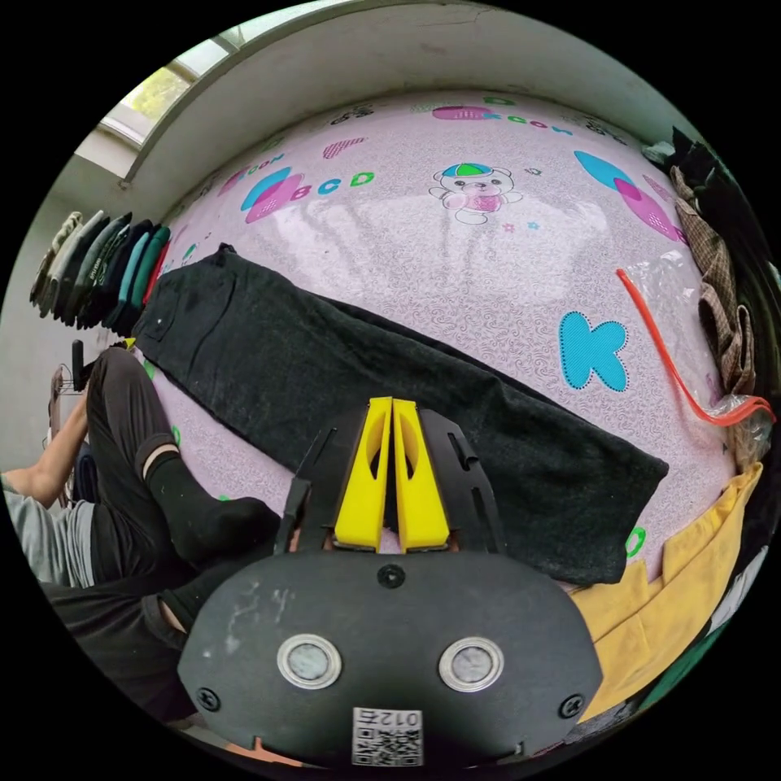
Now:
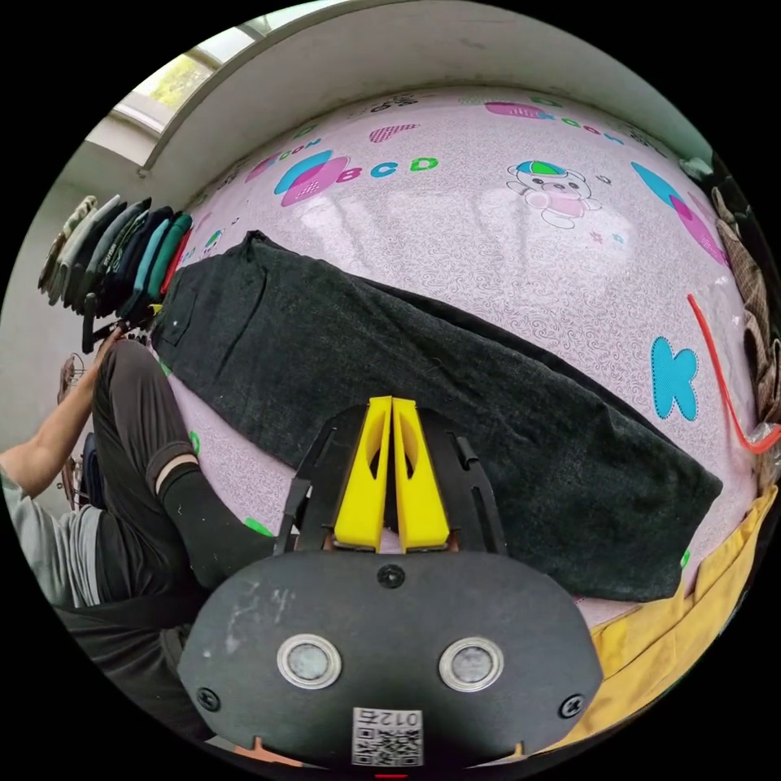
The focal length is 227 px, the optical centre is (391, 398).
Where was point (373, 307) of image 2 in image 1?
[309, 307]
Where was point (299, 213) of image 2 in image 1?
[259, 229]
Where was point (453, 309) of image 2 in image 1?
[363, 310]
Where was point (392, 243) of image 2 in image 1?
[326, 255]
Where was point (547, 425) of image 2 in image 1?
[442, 397]
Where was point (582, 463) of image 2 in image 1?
[480, 430]
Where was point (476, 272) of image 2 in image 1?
[388, 274]
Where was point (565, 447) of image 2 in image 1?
[461, 415]
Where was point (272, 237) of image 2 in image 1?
[238, 251]
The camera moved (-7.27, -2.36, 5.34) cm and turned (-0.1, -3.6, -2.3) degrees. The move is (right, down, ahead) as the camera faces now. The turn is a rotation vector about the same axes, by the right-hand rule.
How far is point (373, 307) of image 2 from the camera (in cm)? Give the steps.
Match in image 1: (309, 307)
Lens distortion: too large to triangulate
Depth ≈ 23.9 cm
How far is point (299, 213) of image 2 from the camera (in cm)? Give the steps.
Match in image 1: (259, 229)
Lens distortion: too large to triangulate
Depth ≈ 32.6 cm
